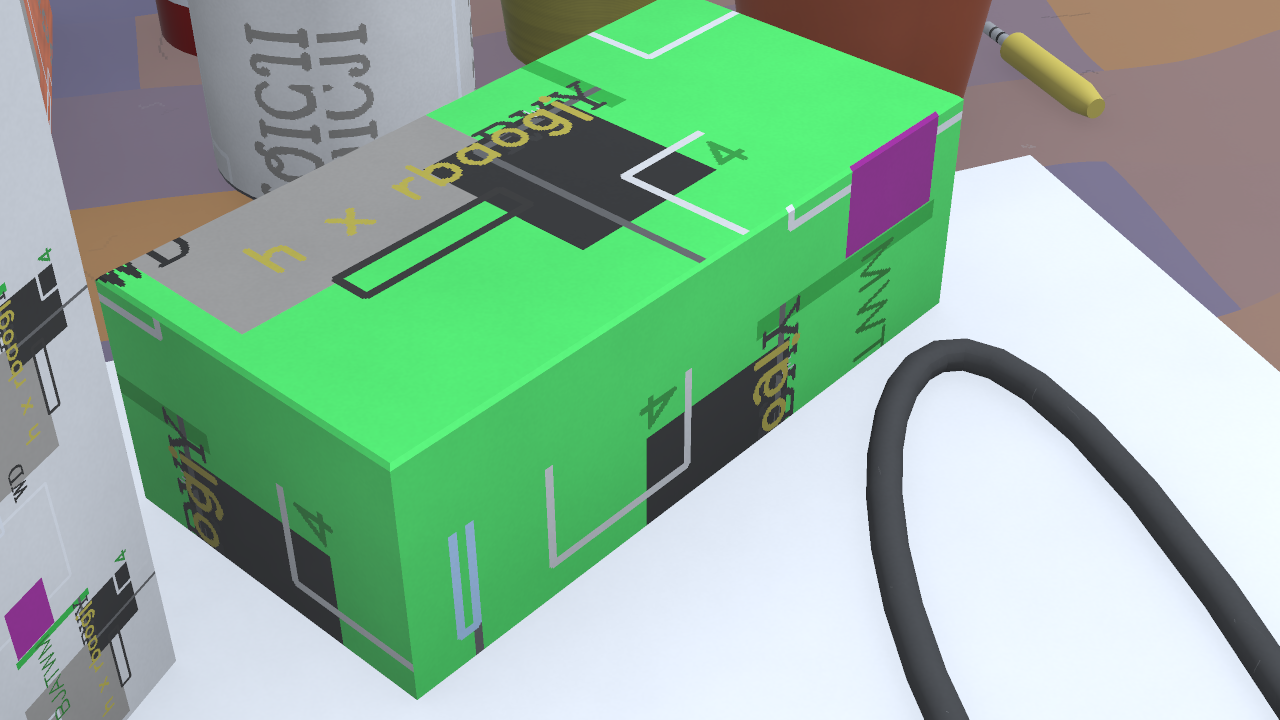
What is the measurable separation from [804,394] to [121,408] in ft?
0.459

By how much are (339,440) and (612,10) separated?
223 mm

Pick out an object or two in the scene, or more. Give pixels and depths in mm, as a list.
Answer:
- box [528, 321]: 291 mm

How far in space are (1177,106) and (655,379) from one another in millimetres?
220

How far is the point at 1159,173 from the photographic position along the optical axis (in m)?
0.435

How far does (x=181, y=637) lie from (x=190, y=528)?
0.088 ft

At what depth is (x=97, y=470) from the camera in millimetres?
265

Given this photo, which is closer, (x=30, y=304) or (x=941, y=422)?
(x=30, y=304)

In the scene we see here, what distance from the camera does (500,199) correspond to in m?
0.322

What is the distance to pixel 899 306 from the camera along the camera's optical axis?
14.56 inches

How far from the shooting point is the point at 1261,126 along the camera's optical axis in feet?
1.489

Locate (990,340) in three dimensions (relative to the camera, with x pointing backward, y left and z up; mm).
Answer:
(-374, -75, 4)

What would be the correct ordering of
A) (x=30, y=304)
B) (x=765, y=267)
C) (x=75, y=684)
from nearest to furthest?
(x=30, y=304) → (x=75, y=684) → (x=765, y=267)

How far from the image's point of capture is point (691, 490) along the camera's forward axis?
1.096 feet

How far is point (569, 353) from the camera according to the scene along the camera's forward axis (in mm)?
285

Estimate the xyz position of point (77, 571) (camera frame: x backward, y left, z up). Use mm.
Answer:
(-266, 86, -32)

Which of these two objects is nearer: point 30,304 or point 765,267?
point 30,304

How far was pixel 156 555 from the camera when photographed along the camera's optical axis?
12.67 inches
